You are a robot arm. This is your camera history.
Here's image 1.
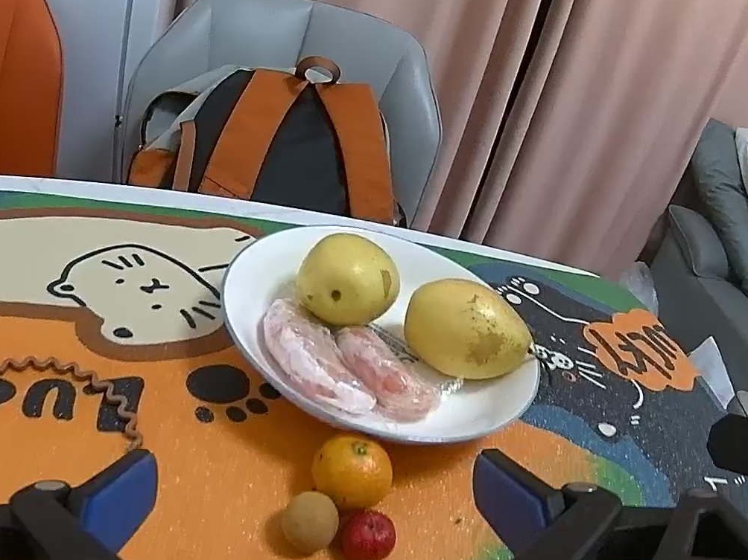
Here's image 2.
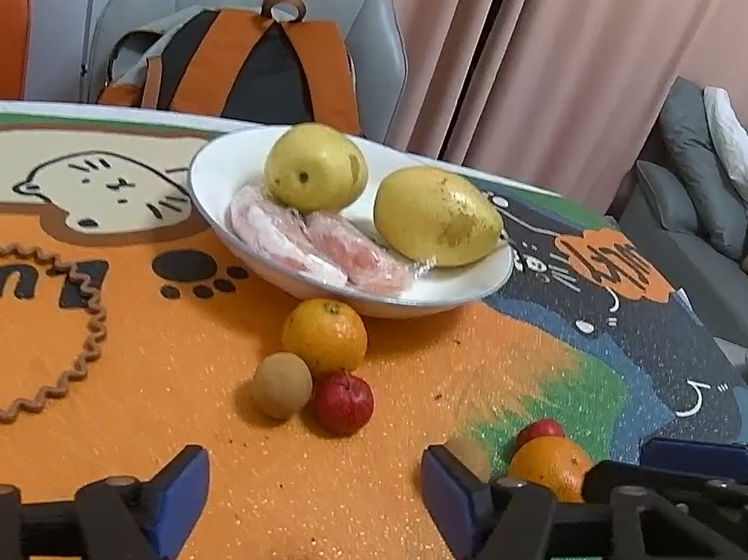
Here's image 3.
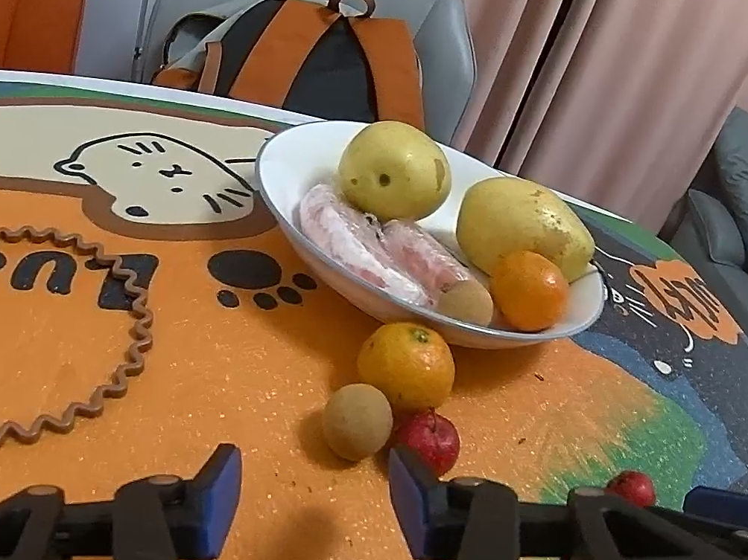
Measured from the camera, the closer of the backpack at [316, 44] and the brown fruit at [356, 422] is the brown fruit.
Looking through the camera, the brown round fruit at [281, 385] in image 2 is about 23.3 cm away.
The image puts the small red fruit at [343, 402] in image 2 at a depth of 23.7 cm.
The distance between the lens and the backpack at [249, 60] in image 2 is 69.2 cm.
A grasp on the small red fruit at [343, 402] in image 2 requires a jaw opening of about 2.7 cm.
